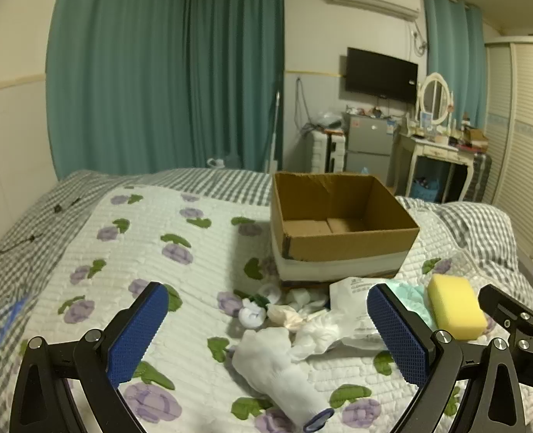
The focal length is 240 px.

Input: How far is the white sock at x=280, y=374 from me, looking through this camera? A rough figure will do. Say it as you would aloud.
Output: Nineteen centimetres
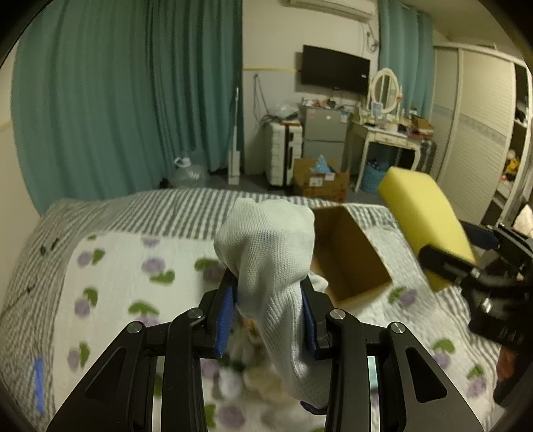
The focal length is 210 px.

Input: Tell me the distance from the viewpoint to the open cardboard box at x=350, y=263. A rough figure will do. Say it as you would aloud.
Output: Thirty-seven centimetres
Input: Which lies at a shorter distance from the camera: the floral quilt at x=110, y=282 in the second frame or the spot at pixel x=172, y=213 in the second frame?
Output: The floral quilt at x=110, y=282 in the second frame
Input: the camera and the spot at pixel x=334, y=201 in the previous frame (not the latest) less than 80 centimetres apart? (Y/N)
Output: Y
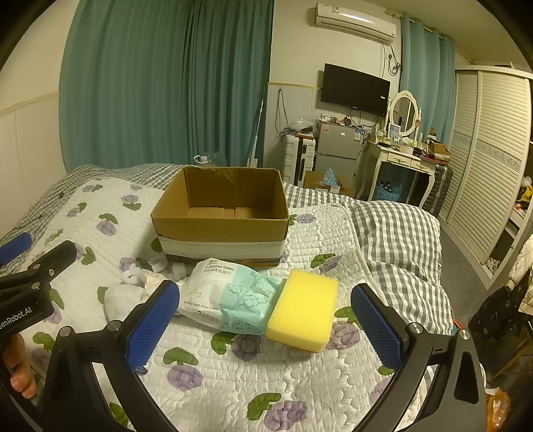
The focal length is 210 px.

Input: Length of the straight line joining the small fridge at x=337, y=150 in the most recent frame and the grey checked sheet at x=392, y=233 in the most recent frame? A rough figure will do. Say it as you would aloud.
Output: One hundred fifty-five centimetres
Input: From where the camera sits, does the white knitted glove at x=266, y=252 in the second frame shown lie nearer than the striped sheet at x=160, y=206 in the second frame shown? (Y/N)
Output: Y
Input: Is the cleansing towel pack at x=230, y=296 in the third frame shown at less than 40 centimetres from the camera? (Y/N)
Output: Y
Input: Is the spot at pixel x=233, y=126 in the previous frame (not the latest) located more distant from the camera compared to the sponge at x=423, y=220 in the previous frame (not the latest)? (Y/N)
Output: Y
